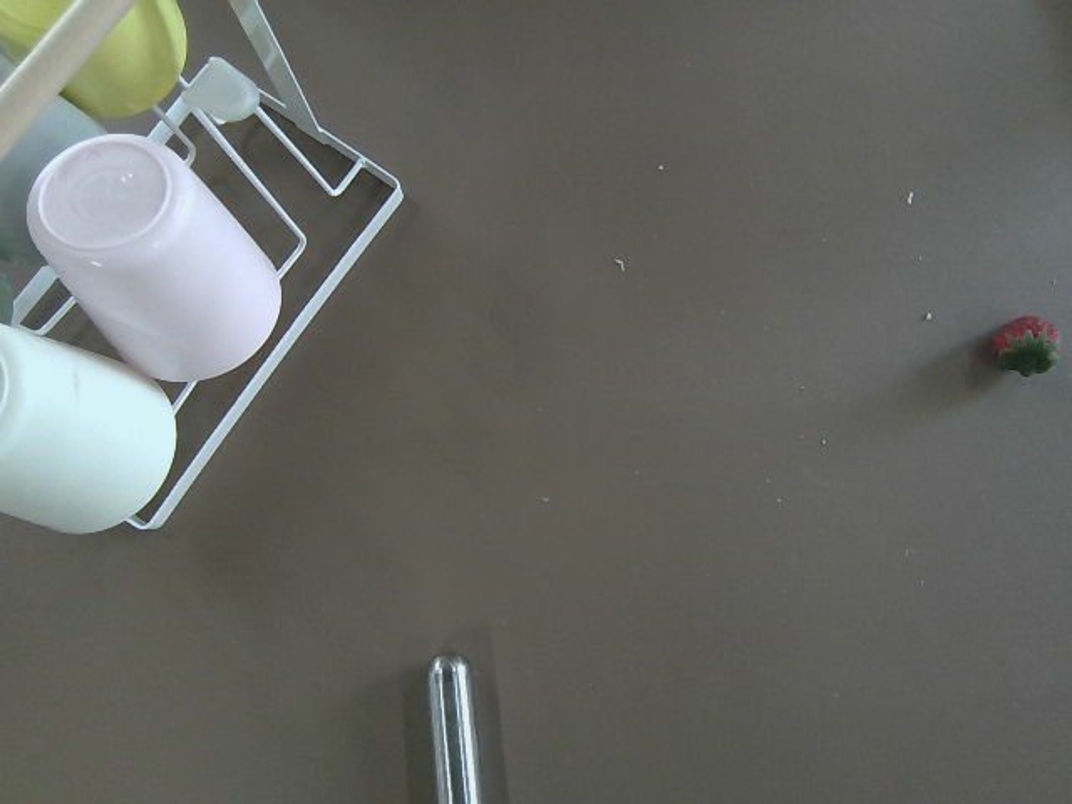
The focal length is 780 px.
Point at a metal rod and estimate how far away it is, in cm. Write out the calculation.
Location: (448, 674)
Edge pixels: (433, 731), (475, 728)
Size in pixels = sqrt((475 - 433)^2 + (731 - 728)^2) = 42 px
True size ≈ 2.1 cm
Distance = focal length * true size / size in pixels = 780 * 2.1 / 42 = 39.0 cm
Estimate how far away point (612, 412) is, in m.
0.426
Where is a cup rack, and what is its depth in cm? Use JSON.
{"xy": [292, 104], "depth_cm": 41.0}
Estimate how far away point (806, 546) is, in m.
0.419
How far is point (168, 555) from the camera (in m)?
0.404
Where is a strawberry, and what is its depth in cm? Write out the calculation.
Location: (1025, 344)
Edge pixels: (1025, 317), (1025, 376)
Size in pixels = 376 - 317 = 59 px
True size ≈ 3.2 cm
Distance = focal length * true size / size in pixels = 780 * 3.2 / 59 = 42.3 cm
